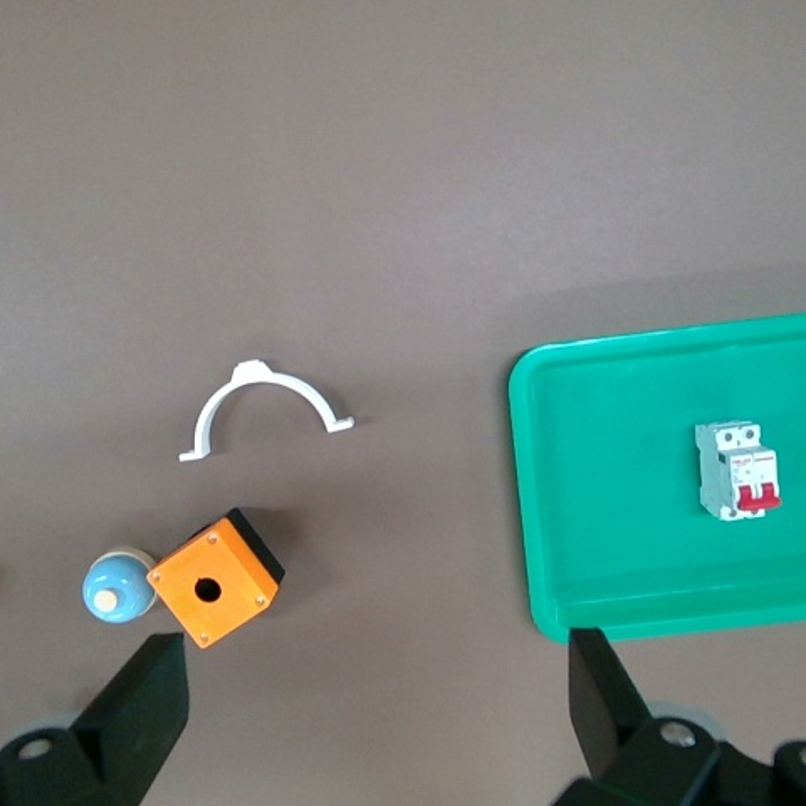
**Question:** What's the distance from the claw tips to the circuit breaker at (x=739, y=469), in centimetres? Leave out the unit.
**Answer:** 42.3

